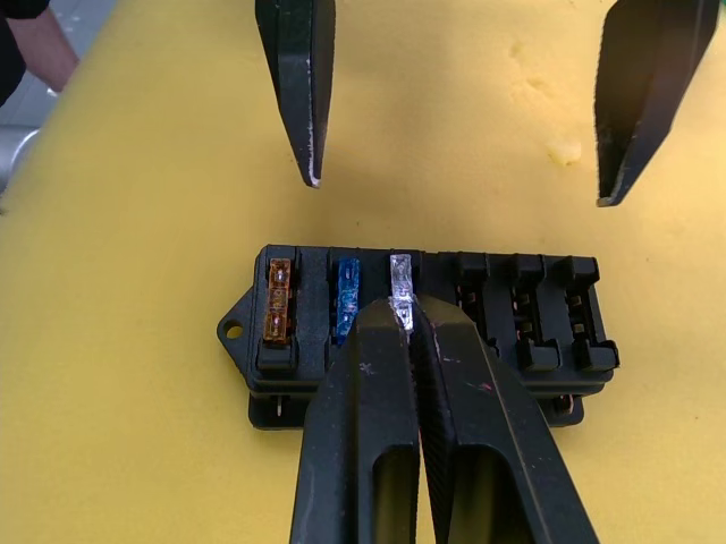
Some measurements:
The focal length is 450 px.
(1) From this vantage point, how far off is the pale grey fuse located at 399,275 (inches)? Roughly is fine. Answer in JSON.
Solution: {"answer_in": 4}
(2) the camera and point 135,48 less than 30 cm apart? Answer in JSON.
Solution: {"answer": true}
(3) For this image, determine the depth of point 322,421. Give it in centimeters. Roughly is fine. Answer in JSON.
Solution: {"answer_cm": 6}
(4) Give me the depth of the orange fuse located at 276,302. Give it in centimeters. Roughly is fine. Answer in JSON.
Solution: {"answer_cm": 11}
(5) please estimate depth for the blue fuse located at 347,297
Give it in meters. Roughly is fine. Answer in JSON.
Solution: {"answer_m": 0.11}
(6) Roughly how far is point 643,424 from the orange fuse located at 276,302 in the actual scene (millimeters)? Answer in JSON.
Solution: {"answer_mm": 109}
